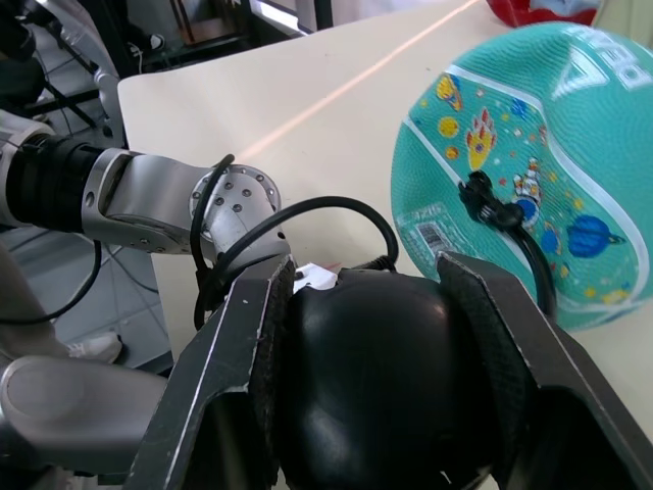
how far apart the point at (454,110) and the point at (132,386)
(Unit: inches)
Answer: About 15.4 in.
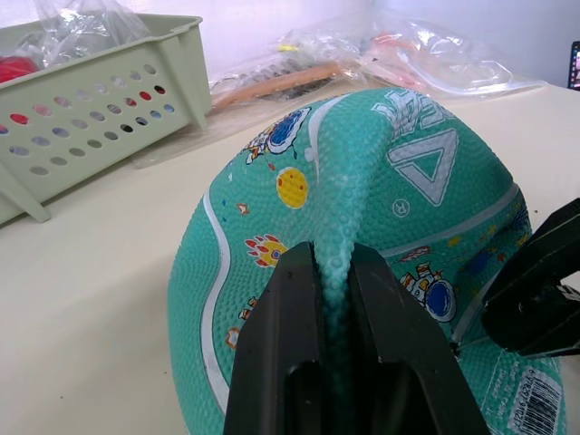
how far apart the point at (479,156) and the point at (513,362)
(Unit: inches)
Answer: About 3.1 in.
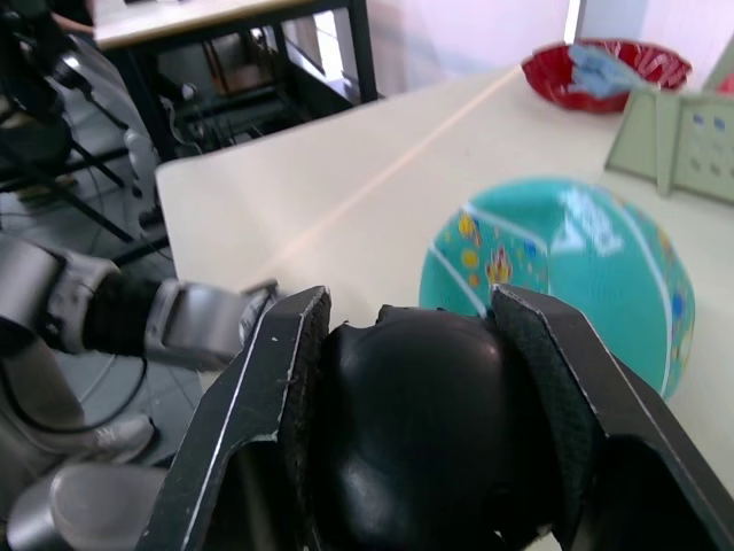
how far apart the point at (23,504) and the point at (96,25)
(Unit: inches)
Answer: About 53.5 in.
